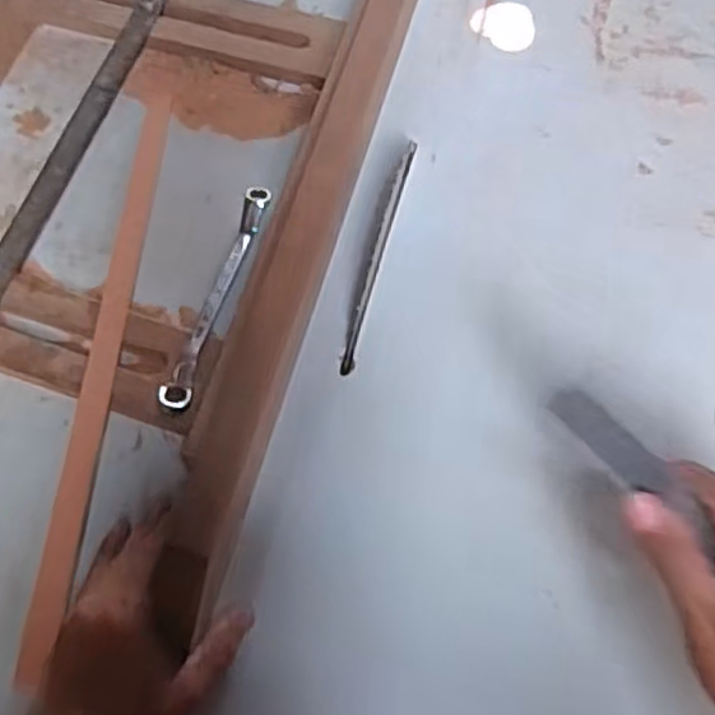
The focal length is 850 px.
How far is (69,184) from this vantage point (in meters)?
0.70

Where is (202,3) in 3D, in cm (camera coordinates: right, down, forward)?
(-15.1, -34.7, 77.5)

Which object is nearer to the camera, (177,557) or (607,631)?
(177,557)

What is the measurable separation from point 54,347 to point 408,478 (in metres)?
0.28

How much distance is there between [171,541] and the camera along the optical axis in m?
0.53

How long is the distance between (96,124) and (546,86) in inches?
16.52

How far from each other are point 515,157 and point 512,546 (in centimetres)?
33.2

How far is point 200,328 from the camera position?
64.8 cm

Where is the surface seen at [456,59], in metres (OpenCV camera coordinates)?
(0.096, -0.287, 0.795)

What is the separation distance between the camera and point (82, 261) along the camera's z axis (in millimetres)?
685

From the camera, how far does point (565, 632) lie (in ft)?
2.00

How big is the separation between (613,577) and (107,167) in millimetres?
505

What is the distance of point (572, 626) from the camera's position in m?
0.61

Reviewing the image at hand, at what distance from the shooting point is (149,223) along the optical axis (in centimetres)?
70.1

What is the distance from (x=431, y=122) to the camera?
2.506ft

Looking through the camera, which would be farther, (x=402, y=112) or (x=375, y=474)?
(x=402, y=112)

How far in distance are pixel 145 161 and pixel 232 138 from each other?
8.2cm

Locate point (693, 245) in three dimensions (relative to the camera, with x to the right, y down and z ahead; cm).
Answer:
(27.6, -9.8, 73.9)

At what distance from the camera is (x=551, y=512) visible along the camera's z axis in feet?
2.08

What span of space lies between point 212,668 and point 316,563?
0.312 ft

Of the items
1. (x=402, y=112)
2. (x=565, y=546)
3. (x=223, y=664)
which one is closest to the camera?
(x=223, y=664)

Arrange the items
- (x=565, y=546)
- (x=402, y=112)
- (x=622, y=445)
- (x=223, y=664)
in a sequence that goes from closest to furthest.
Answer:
(x=622, y=445) < (x=223, y=664) < (x=565, y=546) < (x=402, y=112)

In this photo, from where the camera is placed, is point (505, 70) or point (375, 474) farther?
point (505, 70)
